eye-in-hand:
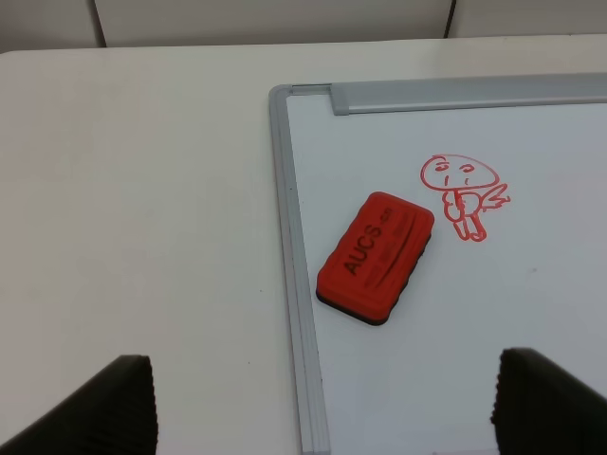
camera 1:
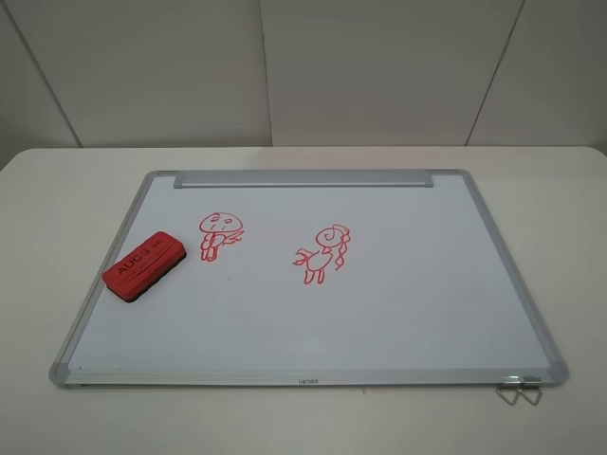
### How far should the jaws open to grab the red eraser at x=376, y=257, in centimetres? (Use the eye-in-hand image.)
~5.8 centimetres

